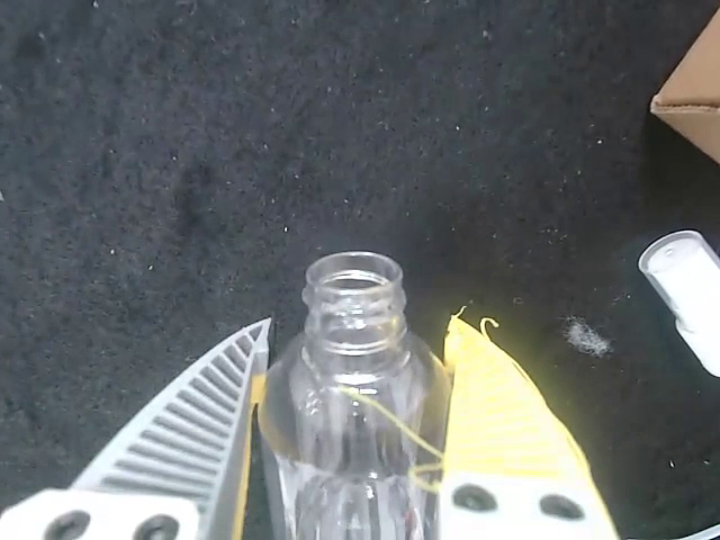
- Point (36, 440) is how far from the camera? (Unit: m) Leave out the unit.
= 0.164
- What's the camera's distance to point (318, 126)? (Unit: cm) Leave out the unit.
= 14.0
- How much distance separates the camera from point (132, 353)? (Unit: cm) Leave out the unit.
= 15.7
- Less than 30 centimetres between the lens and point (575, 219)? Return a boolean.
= True
